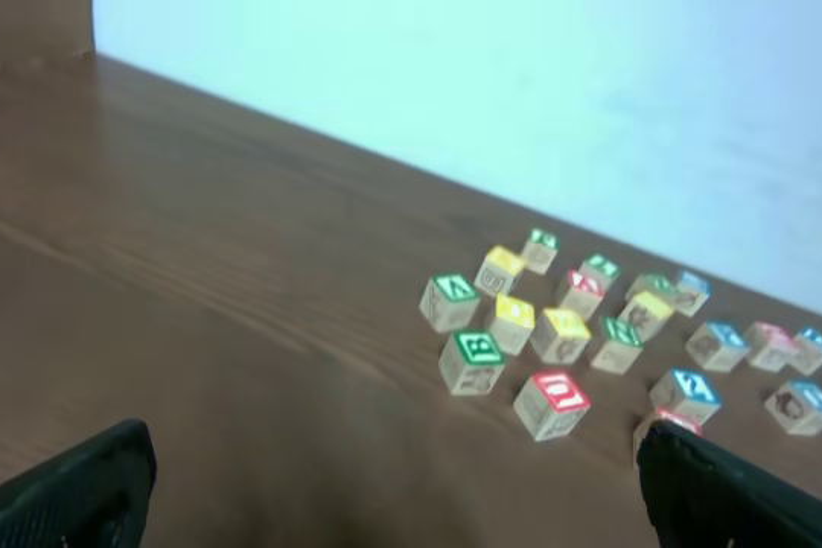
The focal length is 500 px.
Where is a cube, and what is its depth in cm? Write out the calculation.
Pixel: (553, 404)
Opposite edges: (527, 427), (573, 381)
Span in pixels = sqrt((573 - 527)^2 + (427 - 381)^2) = 65 px
Actual span ≈ 4.2 cm
Depth = focal length * actual span / span in pixels = 500 * 4.2 / 65 = 32.3 cm
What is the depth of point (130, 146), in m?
0.469
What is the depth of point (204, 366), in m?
0.292
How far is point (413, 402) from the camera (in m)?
0.312
